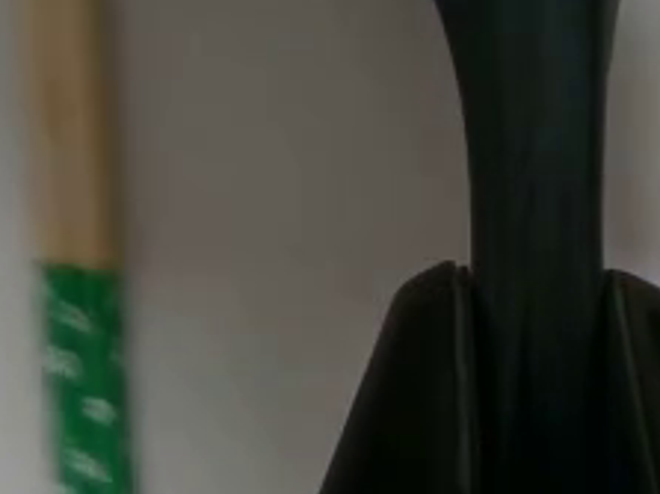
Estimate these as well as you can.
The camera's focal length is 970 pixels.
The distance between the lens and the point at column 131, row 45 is 18.2 centimetres.
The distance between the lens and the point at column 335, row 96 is 17.9 centimetres.
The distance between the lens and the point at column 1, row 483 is 20.4 centimetres.
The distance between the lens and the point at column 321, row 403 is 19.0 centimetres.
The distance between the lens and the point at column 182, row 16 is 17.9 centimetres.
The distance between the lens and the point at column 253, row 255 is 18.9 centimetres.
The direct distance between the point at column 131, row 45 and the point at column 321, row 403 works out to 7.5 centimetres.
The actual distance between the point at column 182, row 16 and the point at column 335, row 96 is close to 3.0 centimetres.
